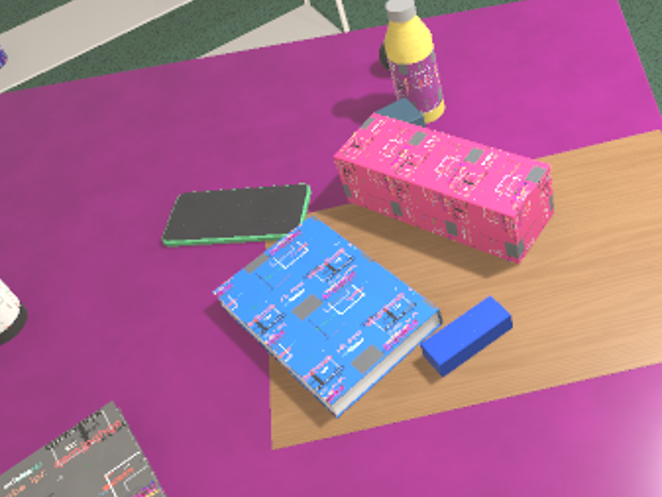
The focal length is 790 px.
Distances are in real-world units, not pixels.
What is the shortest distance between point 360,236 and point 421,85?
186 mm

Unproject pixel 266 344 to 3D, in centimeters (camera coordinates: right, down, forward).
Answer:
(-5.7, 8.8, 72.9)

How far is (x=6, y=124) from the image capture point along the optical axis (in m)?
1.105

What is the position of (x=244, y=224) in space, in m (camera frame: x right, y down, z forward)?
(-0.089, -0.025, 0.844)

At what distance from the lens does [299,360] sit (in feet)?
2.274

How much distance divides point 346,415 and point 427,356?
84 mm

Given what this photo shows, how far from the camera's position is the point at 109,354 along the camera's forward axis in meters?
0.785

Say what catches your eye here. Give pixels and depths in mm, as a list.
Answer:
- block (466,336): 666 mm
- book (329,313): 719 mm

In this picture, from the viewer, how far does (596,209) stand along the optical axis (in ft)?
2.445

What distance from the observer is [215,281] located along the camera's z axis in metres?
0.813

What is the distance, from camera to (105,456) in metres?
0.692

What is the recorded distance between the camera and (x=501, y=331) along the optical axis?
0.676 metres

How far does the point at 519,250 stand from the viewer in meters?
0.714
